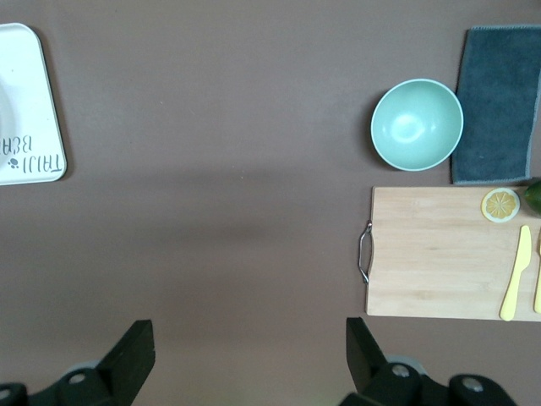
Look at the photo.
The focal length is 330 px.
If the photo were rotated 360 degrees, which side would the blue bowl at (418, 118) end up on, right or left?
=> right
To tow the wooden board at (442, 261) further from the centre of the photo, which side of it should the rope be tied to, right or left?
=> right
